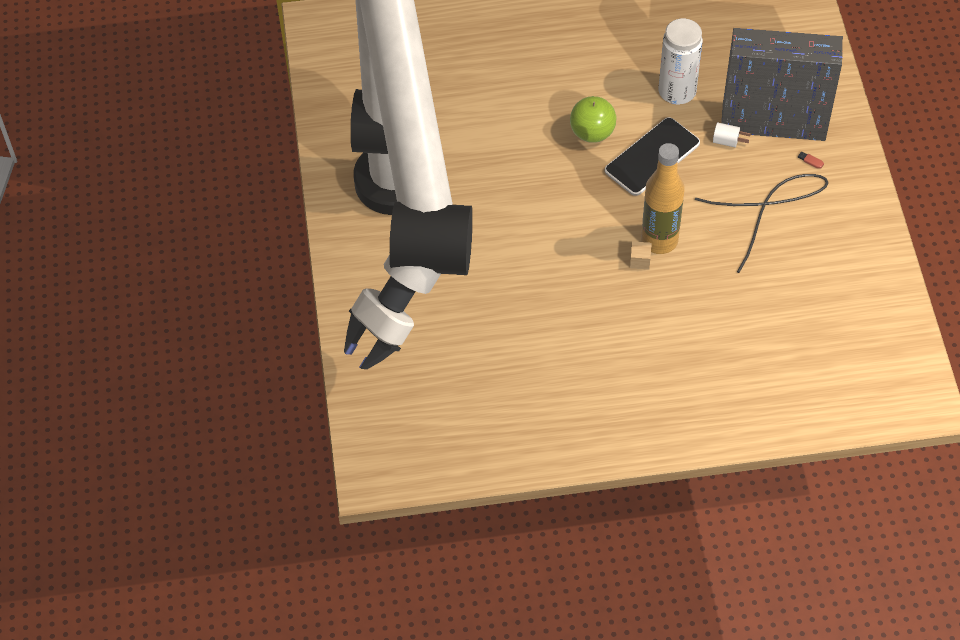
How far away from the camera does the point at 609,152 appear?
321.6 cm

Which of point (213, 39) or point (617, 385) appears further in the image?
point (213, 39)

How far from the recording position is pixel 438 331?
3.036 meters

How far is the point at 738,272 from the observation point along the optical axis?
3085 millimetres

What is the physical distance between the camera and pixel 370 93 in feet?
9.719

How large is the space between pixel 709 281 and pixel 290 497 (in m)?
1.134

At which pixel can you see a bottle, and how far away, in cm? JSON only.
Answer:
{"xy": [663, 203], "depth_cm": 298.9}

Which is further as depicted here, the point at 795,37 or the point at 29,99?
the point at 29,99

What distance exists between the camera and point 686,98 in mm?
3250

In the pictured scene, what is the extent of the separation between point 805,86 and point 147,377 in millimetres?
1567

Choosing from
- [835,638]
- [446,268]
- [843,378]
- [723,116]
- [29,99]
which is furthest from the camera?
[29,99]

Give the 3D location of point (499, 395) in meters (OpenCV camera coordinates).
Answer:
(0.030, 0.115, 2.973)

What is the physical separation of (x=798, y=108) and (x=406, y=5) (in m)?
0.739

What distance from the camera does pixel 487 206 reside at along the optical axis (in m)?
3.162

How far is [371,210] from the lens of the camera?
10.373ft

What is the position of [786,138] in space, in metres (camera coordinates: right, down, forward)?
(0.507, -0.300, 3.224)

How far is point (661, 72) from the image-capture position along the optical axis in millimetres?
3225

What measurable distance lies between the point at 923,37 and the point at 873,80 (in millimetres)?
177
